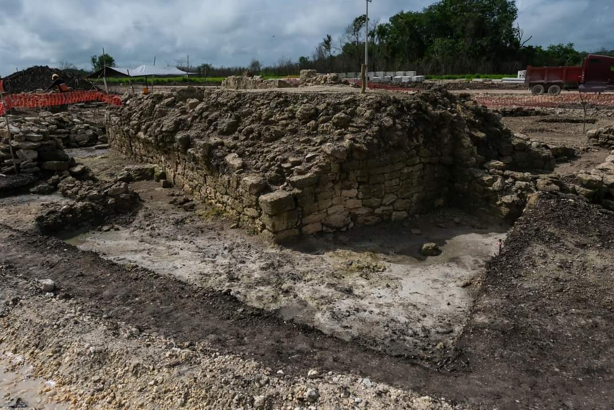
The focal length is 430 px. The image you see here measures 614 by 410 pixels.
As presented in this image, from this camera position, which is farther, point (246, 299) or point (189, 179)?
point (189, 179)

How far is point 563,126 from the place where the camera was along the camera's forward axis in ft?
53.0

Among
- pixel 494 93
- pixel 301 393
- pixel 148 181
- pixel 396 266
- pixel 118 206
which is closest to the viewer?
pixel 301 393

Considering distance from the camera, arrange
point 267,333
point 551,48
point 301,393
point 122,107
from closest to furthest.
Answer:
point 301,393, point 267,333, point 122,107, point 551,48

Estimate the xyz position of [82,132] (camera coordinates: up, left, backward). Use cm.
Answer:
(294, 918, -1756)

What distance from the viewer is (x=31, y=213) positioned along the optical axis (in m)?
8.77

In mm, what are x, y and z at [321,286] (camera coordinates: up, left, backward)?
(-1172, -212, -6172)

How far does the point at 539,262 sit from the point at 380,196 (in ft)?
9.50

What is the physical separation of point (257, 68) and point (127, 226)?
37.0 meters

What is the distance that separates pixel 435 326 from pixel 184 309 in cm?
314

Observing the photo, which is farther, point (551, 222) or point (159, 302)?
point (551, 222)

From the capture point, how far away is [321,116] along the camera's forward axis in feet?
28.0

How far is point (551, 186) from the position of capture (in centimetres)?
810

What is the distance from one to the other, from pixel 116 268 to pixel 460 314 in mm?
5010

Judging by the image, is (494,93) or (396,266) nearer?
(396,266)

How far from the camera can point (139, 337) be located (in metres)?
4.71

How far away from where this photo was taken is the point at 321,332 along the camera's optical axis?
200 inches

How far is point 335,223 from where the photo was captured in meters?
7.89

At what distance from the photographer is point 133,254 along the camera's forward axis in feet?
24.1

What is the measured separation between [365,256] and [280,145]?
284 centimetres

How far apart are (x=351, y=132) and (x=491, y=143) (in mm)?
3659

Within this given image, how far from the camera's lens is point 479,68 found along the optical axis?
38.2 metres

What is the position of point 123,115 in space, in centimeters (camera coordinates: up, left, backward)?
(298, 613, -1438)
